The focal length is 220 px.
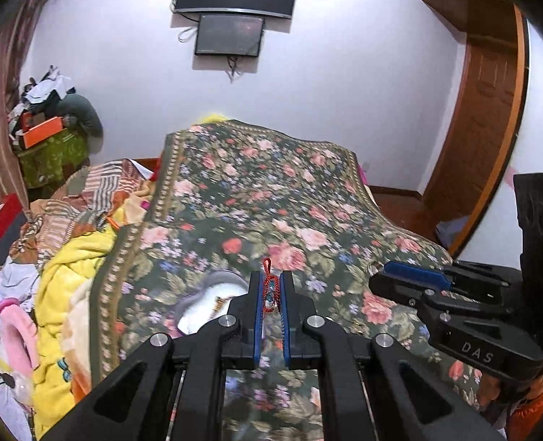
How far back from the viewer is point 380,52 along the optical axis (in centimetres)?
114.6

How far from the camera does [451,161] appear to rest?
1.485m

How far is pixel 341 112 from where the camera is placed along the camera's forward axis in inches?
56.85

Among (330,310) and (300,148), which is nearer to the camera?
(330,310)

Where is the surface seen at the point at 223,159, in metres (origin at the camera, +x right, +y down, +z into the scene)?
(-0.149, -0.188, 0.657)

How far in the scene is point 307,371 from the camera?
0.201 metres

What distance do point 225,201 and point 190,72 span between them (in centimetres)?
110.8

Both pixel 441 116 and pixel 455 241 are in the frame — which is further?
pixel 441 116

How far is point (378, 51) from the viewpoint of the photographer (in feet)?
3.750

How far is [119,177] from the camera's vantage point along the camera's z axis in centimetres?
77.6

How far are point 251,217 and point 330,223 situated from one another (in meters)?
0.162

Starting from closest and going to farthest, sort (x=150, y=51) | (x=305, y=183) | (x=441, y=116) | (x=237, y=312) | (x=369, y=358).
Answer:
(x=369, y=358) < (x=237, y=312) < (x=305, y=183) < (x=150, y=51) < (x=441, y=116)

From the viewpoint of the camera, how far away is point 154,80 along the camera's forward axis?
42.09 inches

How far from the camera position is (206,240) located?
32.1 cm

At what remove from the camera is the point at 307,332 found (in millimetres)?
73

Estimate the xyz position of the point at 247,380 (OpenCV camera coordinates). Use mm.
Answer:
(-25, 163, 182)

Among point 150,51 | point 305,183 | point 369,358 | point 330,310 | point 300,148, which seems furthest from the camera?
point 150,51

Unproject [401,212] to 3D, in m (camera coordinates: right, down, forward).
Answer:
(1.171, -0.074, 1.766)

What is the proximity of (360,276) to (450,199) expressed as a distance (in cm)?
194.8

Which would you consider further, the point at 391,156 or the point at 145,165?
the point at 391,156

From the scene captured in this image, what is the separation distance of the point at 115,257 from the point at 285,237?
10.76 inches

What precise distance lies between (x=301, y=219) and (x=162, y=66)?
53.91 inches

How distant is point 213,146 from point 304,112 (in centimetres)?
100.9
